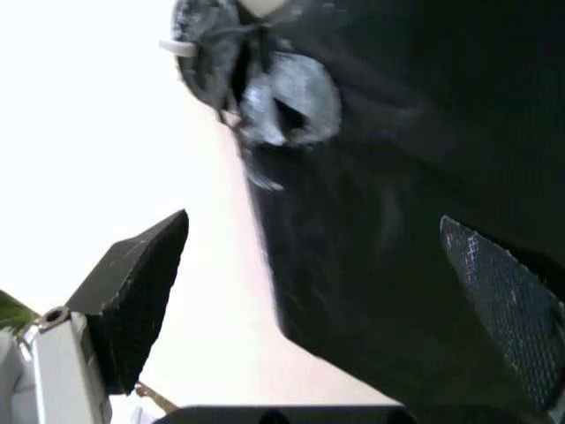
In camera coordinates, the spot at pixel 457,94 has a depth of 7 inches.
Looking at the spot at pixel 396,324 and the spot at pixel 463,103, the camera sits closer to the spot at pixel 463,103.
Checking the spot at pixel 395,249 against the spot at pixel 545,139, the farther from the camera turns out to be the spot at pixel 395,249.
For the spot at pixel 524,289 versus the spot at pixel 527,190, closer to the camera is the spot at pixel 524,289.
